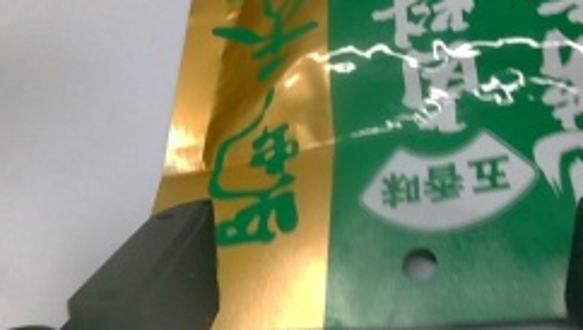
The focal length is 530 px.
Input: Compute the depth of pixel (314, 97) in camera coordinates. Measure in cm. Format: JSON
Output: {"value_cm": 15.6}
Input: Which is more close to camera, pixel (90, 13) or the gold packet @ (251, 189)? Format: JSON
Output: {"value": "gold packet @ (251, 189)"}
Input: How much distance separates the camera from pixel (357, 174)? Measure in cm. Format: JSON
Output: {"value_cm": 13.9}
